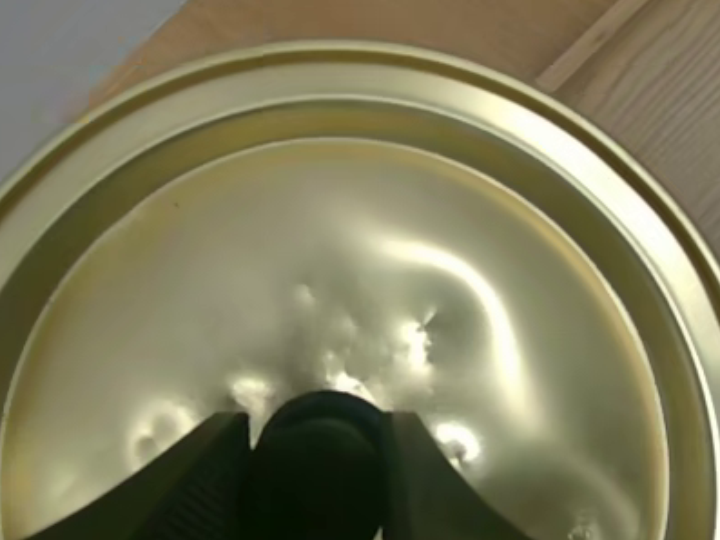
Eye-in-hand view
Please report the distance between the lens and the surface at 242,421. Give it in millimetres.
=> 121 millimetres.
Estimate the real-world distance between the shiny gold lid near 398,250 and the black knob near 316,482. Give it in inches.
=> 2.1 inches.
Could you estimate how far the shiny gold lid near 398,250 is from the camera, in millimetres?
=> 148 millimetres.
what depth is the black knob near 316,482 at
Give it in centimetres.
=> 11.6 centimetres.
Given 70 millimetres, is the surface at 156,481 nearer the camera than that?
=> No.
